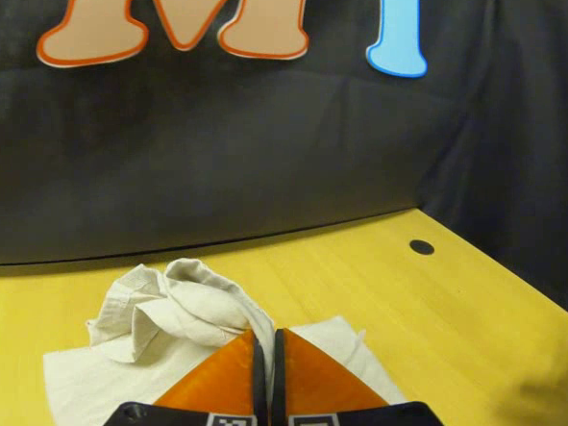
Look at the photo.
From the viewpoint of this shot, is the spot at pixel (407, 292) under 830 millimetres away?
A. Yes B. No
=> A
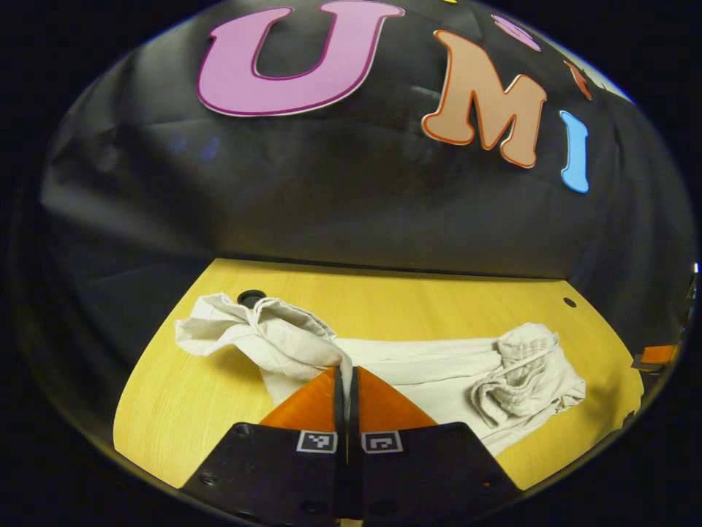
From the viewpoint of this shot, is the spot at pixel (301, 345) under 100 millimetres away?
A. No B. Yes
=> A
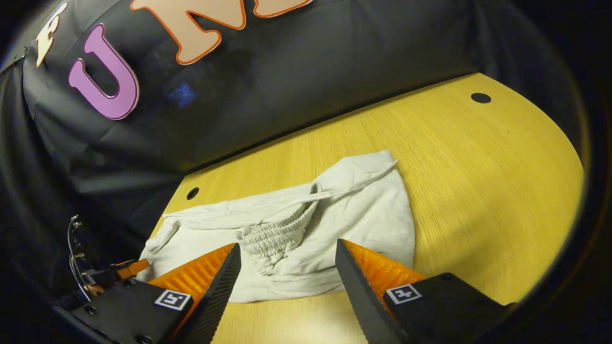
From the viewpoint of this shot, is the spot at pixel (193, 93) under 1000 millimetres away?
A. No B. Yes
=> B
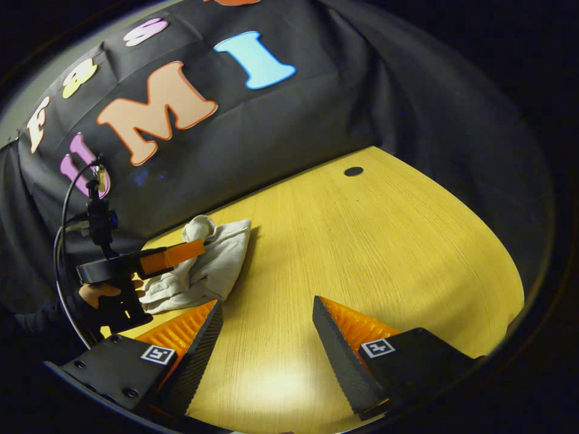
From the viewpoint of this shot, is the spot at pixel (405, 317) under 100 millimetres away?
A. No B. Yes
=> A
